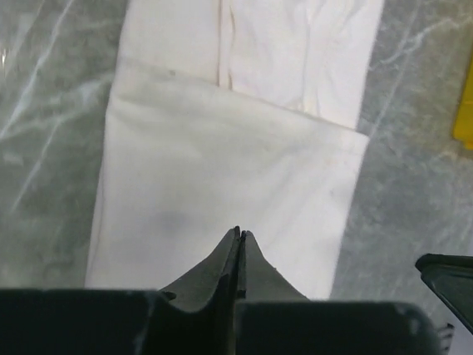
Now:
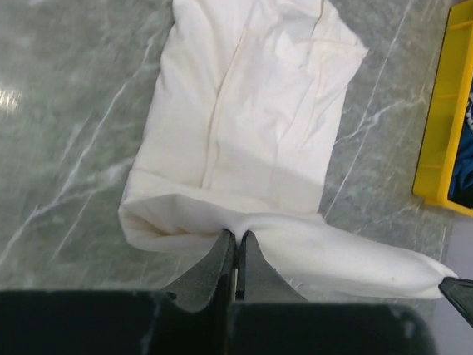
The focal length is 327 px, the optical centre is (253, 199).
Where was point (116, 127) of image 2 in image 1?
[86, 26]
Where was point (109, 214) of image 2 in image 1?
[86, 152]
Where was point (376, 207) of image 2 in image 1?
[412, 151]
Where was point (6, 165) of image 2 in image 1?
out of view
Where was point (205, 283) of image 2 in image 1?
on the gripper
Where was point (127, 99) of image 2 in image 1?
out of view
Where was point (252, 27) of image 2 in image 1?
out of view
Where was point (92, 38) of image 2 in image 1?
out of view
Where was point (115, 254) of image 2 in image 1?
[98, 206]
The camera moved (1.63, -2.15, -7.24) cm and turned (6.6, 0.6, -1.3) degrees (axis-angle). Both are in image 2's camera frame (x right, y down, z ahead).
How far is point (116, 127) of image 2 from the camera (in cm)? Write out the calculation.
Same point in image 1: (86, 26)
Lens distortion: small
With the camera's turn undone = (86, 26) rotated by (-6.6, -0.6, 1.3) degrees = (94, 67)
Disparity in y = 67 − 127 = -60 px
Pixels from centre = 67 − 199 = -132 px
Depth = (focal length × move down − pixels from centre × move ahead) / disparity = (327 × (-2.15) − (-132) × (-7.24)) / (-60) = (-703.05 − 955.68) / (-60) = -1658.73 / (-60) = 27.6 cm
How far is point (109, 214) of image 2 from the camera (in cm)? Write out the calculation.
Same point in image 1: (86, 152)
Lens distortion: small
With the camera's turn undone = (86, 152) rotated by (-6.6, -0.6, 1.3) degrees = (84, 186)
Disparity in y = 186 − 214 = -28 px
Pixels from centre = 186 − 199 = -13 px
Depth = (focal length × move down − pixels from centre × move ahead) / disparity = (327 × (-2.15) − (-13) × (-7.24)) / (-28) = (-703.05 − 94.12) / (-28) = -797.17 / (-28) = 28.5 cm
